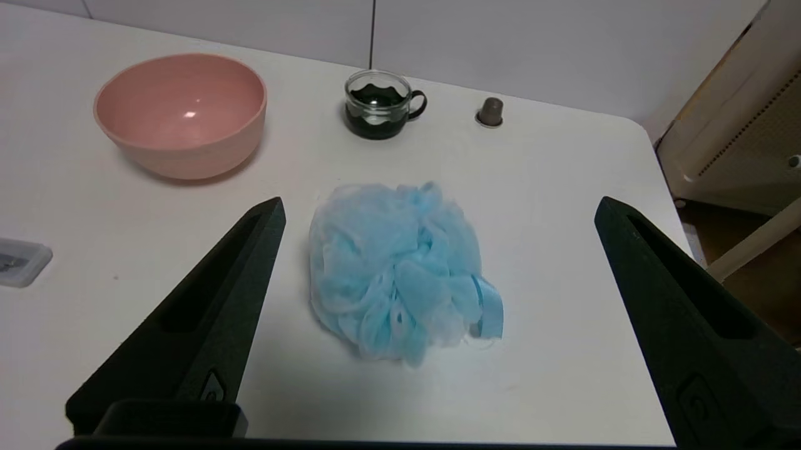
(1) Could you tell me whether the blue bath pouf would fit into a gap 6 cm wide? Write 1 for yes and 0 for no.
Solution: 0
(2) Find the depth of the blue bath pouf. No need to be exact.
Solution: 26 cm
